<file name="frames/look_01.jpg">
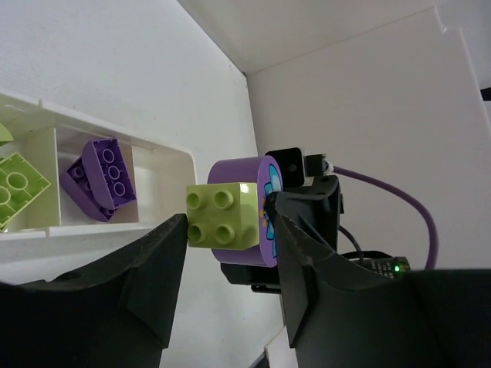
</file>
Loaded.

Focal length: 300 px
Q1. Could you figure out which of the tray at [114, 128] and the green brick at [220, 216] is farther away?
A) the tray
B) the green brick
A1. A)

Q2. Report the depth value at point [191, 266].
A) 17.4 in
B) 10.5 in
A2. A)

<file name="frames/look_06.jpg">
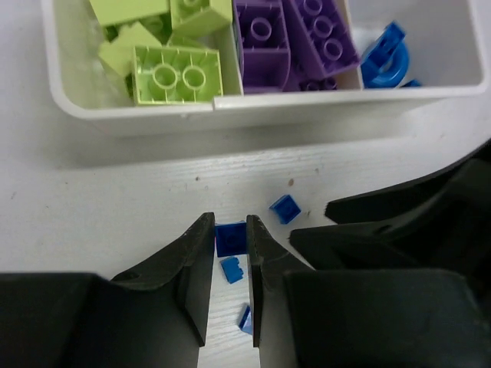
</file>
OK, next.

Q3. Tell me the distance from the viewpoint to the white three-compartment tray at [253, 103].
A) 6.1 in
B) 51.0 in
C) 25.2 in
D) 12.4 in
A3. A)

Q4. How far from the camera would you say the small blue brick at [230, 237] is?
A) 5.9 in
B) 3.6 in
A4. A)

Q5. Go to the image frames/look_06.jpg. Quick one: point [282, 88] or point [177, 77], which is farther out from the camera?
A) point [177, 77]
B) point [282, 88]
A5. B)

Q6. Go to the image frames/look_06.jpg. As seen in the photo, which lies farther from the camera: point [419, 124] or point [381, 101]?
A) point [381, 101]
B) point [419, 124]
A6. B)

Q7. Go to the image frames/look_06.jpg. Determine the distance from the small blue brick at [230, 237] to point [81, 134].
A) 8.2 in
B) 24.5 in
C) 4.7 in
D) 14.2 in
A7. C)

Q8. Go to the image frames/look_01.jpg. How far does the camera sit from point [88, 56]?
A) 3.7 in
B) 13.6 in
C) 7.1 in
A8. B)

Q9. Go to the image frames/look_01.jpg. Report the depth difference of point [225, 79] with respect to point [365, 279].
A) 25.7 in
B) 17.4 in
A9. A)

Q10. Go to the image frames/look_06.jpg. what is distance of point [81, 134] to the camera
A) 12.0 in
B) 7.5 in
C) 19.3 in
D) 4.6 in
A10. B)

